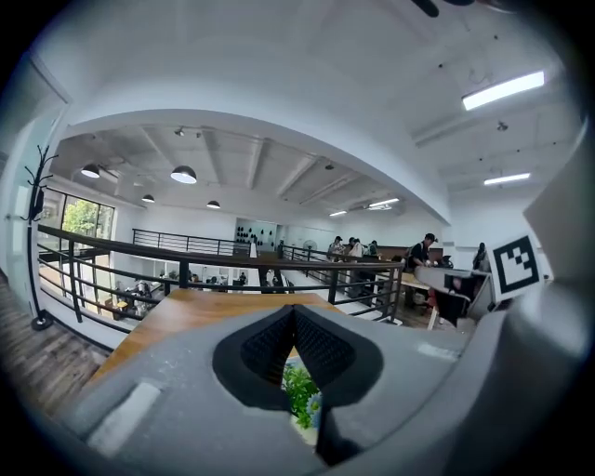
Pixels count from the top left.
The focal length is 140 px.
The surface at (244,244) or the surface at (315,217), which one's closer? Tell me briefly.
Going with the surface at (244,244).
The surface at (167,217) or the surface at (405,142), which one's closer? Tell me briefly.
Going with the surface at (405,142).
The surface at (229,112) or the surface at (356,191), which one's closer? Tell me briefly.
Going with the surface at (229,112).
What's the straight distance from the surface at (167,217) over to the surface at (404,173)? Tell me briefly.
Roughly 8.34 m in a straight line.
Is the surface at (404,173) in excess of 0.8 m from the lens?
Yes
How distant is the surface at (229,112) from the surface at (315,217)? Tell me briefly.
They're about 7.15 m apart.
